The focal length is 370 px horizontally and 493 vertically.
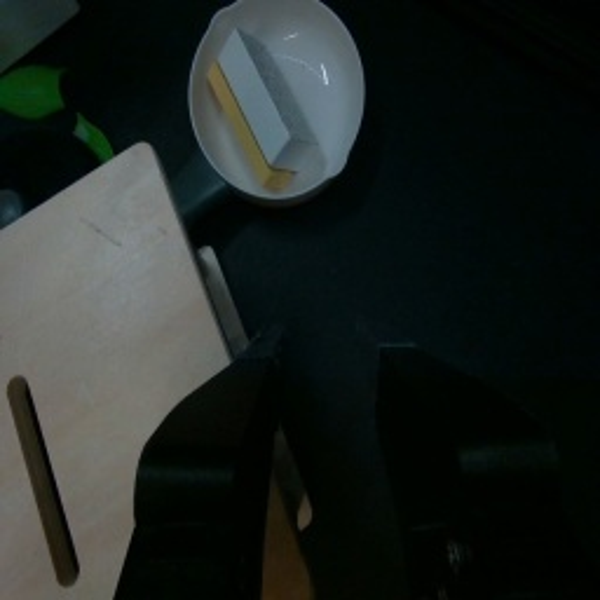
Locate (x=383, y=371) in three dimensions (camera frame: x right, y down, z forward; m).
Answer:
(0.025, 0.015, 0.113)

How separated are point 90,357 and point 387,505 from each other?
168 millimetres

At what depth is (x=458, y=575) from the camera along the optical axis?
7.3cm

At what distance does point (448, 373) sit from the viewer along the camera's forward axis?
99 millimetres

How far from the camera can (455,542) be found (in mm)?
74

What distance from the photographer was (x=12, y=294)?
0.428 ft

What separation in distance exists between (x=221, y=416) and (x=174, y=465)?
0.63 inches

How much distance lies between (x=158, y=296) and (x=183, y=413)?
0.172 feet

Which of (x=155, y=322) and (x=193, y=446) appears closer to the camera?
(x=193, y=446)

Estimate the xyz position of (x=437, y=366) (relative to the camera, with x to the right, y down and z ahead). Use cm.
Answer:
(3.8, 1.2, 10.3)

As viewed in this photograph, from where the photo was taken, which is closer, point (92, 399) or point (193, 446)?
point (193, 446)

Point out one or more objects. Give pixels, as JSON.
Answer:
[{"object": "white bowl", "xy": [280, 97]}]

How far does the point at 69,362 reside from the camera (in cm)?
12.7

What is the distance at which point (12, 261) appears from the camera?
0.13 metres

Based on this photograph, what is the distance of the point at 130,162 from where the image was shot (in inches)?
5.43

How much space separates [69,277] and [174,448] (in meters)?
0.09

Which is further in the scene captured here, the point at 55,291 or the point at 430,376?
the point at 55,291

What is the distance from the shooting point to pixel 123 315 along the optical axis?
0.422 feet
